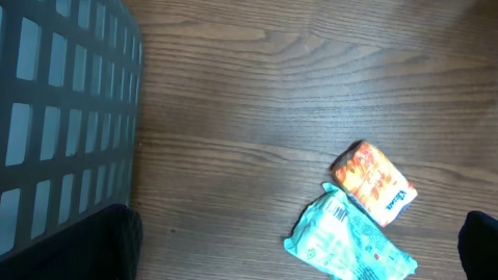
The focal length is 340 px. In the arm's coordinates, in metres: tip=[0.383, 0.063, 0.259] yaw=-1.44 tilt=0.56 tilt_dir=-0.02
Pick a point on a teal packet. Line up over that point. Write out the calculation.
Teal packet: at (339, 242)
Going straight down, the gripper lands at: (271, 162)
Offset right in the picture ≈ 0.070 m
Offset up in the picture ≈ -0.077 m
Picture right, in the arm's axes = (cos(yaw), sin(yaw)) = (cos(-1.44), sin(-1.44)) = (0.130, -0.991)
Picture up, in the arm's axes = (-sin(yaw), cos(yaw)) = (0.991, 0.130)
Move = offset right × picture right + offset up × picture up = 0.070 × (0.130, -0.991) + (-0.077) × (0.991, 0.130) = (-0.067, -0.079) m
Goal = tip + move = (0.383, 0.063) + (-0.067, -0.079) = (0.316, -0.016) m
Length of the move = √((-0.067)² + (-0.079)²) = 0.104 m
Lined up before moving (within 0.02 m)? 0.104 ≥ 0.02, so no
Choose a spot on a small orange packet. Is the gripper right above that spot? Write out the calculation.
Small orange packet: at (366, 174)
Going straight down, the gripper lands at: (271, 162)
Offset right in the picture ≈ 0.095 m
Offset up in the picture ≈ -0.009 m
Picture right, in the arm's axes = (cos(yaw), sin(yaw)) = (cos(-1.44), sin(-1.44)) = (0.130, -0.991)
Picture up, in the arm's axes = (-sin(yaw), cos(yaw)) = (0.991, 0.130)
Move = offset right × picture right + offset up × picture up = 0.095 × (0.130, -0.991) + (-0.009) × (0.991, 0.130) = (0.003, -0.095) m
Goal = tip + move = (0.383, 0.063) + (0.003, -0.095) = (0.386, -0.032) m
Length of the move = √(0.003² + (-0.095)²) = 0.095 m
Lined up (within 0.02 m)? 0.095 ≥ 0.02, so no
